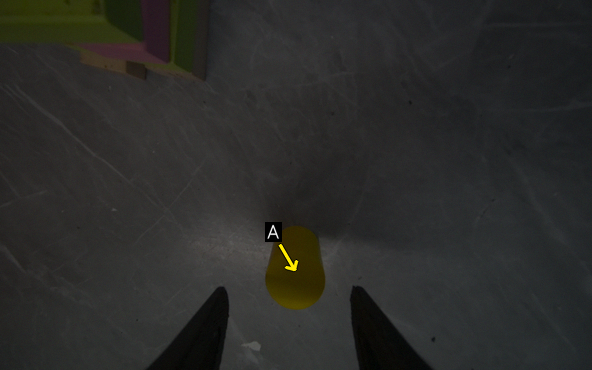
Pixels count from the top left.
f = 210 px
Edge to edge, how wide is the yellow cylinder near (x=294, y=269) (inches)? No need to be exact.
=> about 1 inch
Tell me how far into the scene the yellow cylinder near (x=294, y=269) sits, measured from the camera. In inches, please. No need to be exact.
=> about 4 inches
